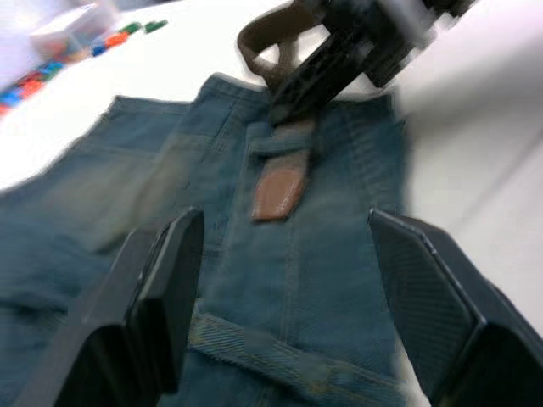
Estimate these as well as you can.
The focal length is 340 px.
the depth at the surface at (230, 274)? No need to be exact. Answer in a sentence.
The depth of the surface at (230, 274) is 18 cm.
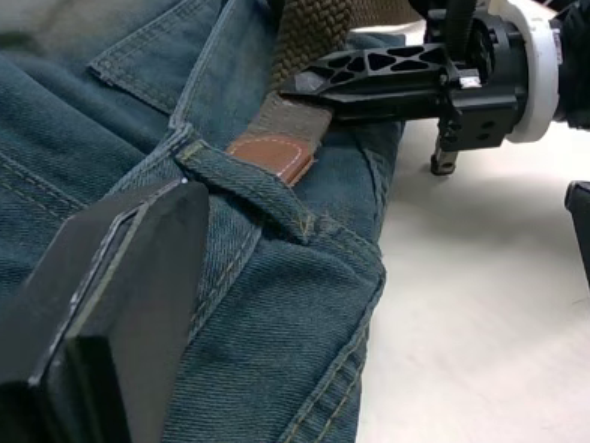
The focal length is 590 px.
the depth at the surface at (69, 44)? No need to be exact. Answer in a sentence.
The depth of the surface at (69, 44) is 28 cm.
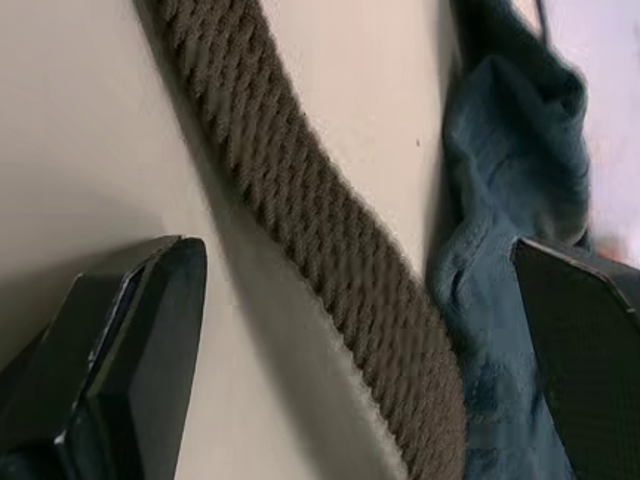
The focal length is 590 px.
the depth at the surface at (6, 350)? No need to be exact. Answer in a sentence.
The depth of the surface at (6, 350) is 7 cm.
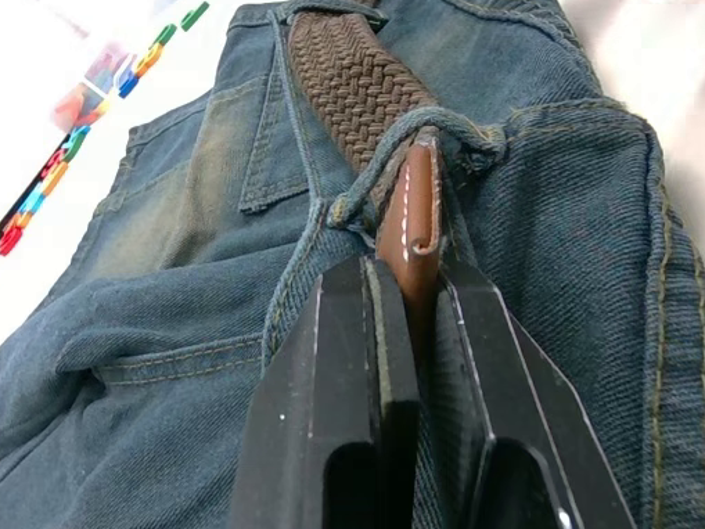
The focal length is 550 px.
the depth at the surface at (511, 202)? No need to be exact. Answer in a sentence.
The depth of the surface at (511, 202) is 11 cm.
